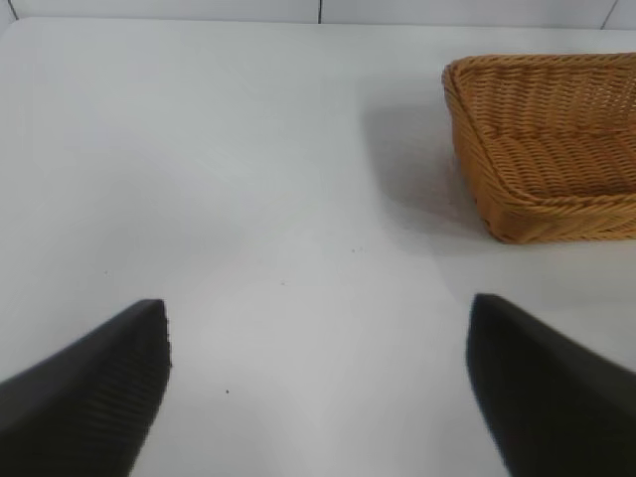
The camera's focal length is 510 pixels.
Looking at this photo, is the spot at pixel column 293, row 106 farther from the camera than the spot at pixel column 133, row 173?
Yes.
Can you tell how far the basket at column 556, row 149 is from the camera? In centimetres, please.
52.3 centimetres.
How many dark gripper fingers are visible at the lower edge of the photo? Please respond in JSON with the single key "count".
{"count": 2}
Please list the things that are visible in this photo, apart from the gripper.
A brown wicker basket and a white surface.
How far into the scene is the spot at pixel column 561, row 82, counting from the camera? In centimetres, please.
50.5 centimetres.
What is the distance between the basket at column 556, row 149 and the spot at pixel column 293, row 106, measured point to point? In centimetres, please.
27.7 centimetres.
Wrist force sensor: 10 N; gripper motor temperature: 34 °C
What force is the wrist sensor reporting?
The wrist sensor is reporting a force of 10 N.
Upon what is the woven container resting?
The woven container is resting on a white surface.
